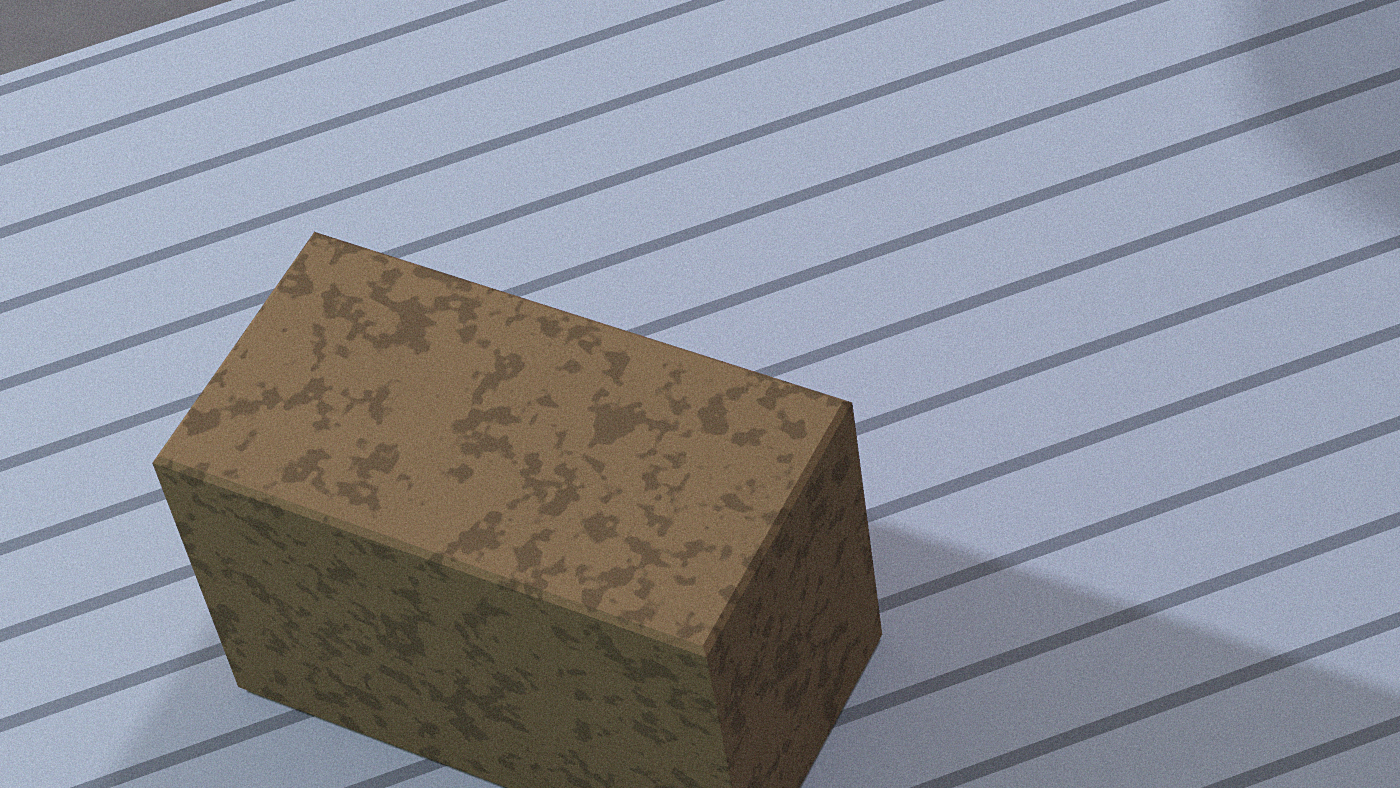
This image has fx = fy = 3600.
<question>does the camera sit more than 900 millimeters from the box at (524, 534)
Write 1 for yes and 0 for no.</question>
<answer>0</answer>
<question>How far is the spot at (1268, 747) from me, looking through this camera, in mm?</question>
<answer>456</answer>
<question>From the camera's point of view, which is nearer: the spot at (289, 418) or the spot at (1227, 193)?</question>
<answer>spot at (289, 418)</answer>
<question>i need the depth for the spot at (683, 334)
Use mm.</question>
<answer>509</answer>
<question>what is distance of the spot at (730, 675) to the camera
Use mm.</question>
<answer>423</answer>
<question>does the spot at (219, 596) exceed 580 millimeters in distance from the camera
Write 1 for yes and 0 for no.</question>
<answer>0</answer>
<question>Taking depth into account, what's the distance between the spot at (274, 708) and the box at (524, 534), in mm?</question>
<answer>67</answer>
